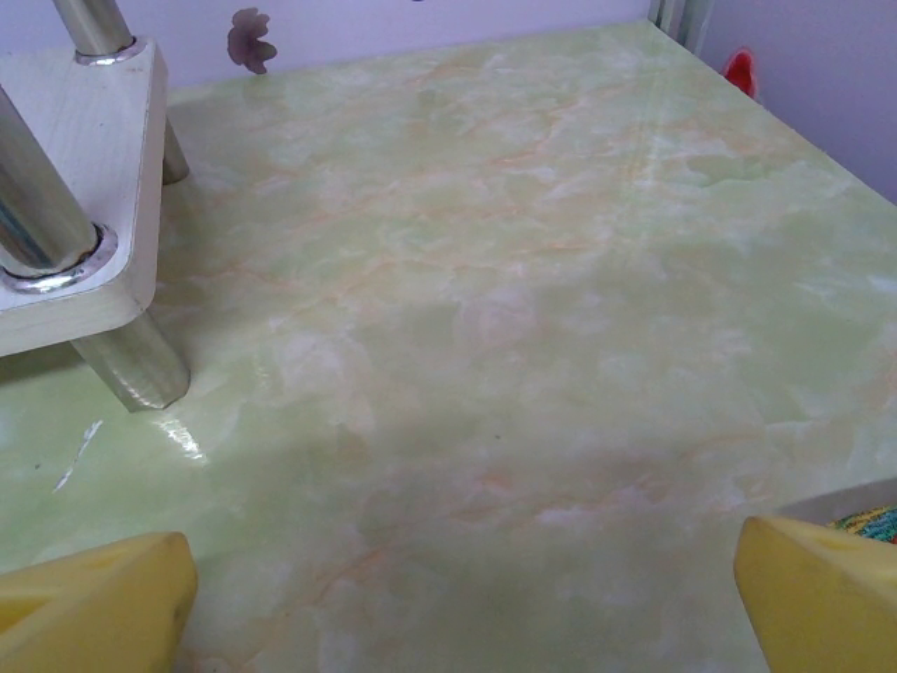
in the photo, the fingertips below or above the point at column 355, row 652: above
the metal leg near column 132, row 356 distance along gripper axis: 0.091 m
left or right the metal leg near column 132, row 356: left
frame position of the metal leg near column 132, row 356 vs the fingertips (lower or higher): higher
